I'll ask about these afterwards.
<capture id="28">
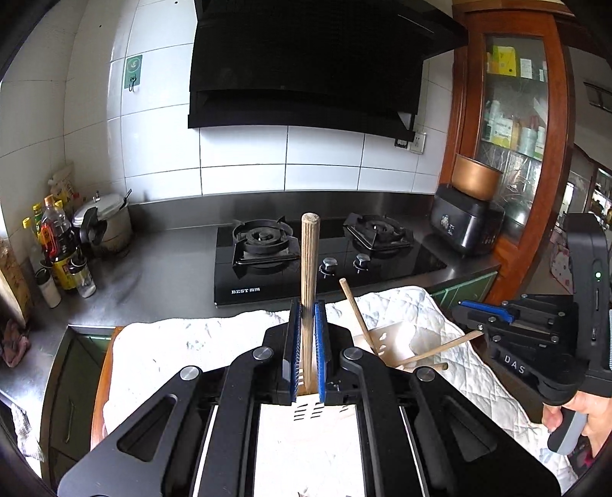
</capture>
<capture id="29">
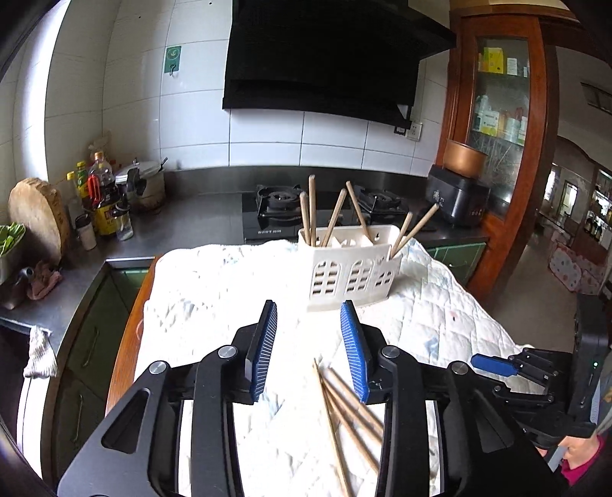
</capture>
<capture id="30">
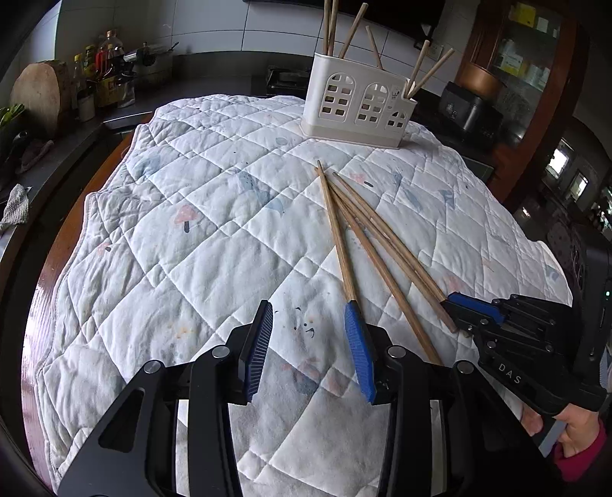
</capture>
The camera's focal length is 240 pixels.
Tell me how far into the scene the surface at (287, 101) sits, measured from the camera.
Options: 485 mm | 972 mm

485 mm

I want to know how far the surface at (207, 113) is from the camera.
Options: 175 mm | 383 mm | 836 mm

383 mm

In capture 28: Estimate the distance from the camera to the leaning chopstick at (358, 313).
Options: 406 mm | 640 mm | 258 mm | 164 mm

258 mm

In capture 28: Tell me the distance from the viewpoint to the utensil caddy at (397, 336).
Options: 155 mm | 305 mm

305 mm

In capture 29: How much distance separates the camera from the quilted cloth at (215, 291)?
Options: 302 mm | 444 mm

444 mm

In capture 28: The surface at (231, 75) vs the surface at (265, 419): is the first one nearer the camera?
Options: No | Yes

No

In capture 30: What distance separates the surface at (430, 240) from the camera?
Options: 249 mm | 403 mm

249 mm

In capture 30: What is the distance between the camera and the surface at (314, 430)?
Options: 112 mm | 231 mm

112 mm

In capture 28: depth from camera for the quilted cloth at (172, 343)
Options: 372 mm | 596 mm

372 mm

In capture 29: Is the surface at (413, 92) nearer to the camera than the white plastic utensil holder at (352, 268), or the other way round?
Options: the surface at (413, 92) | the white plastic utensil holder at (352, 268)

the white plastic utensil holder at (352, 268)

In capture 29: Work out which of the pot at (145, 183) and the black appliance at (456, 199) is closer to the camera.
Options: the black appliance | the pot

the pot

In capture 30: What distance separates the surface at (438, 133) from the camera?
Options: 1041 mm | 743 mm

743 mm

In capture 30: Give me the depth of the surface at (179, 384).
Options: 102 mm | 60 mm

60 mm

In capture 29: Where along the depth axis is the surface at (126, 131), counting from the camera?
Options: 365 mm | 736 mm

736 mm

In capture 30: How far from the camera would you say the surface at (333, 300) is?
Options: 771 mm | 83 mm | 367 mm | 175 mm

175 mm

